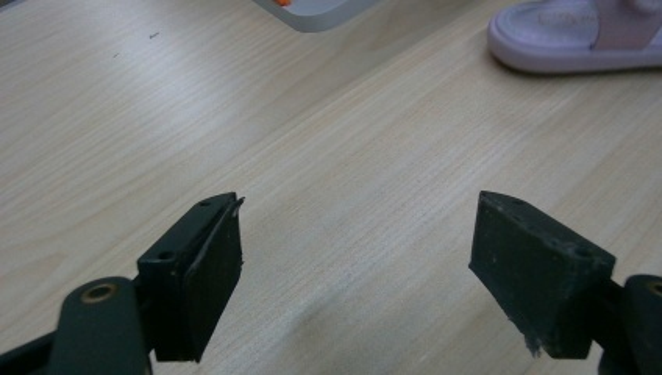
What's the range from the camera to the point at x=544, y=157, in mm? ~145 millimeters.
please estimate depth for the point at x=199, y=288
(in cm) ~7.3 centimeters.
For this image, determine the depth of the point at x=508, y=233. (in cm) ~7.9 centimeters.
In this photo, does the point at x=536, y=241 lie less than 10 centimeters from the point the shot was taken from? Yes.
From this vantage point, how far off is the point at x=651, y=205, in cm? ~12.6 centimeters.
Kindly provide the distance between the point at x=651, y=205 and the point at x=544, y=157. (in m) ~0.039 meters.
